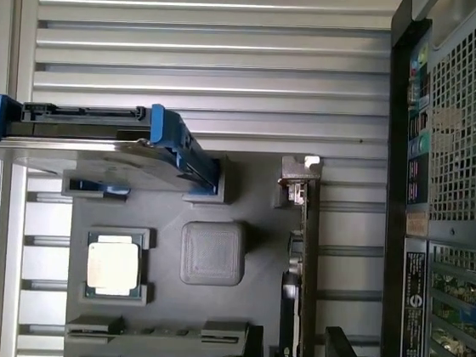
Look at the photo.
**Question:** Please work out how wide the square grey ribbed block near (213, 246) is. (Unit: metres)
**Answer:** The width of the square grey ribbed block near (213, 246) is 0.03 meters.

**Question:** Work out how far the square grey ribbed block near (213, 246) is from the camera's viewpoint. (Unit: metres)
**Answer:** In camera coordinates, the square grey ribbed block near (213, 246) has a depth of 0.15 meters.

